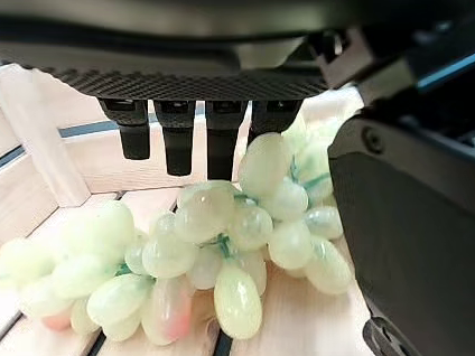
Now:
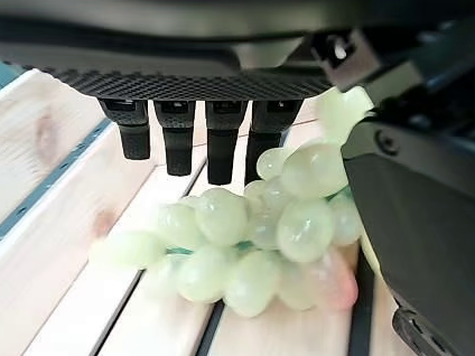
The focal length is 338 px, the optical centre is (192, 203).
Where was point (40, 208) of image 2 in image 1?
out of view
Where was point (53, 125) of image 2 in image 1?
out of view
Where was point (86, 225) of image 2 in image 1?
out of view
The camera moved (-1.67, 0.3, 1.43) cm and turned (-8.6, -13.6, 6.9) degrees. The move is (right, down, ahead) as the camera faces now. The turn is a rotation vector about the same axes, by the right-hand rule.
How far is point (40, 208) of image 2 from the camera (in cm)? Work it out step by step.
Same point in image 1: out of view, so can't triangulate
Depth ≈ 25.2 cm
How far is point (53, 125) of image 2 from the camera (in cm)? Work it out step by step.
Same point in image 1: out of view, so can't triangulate
Depth ≈ 26.8 cm
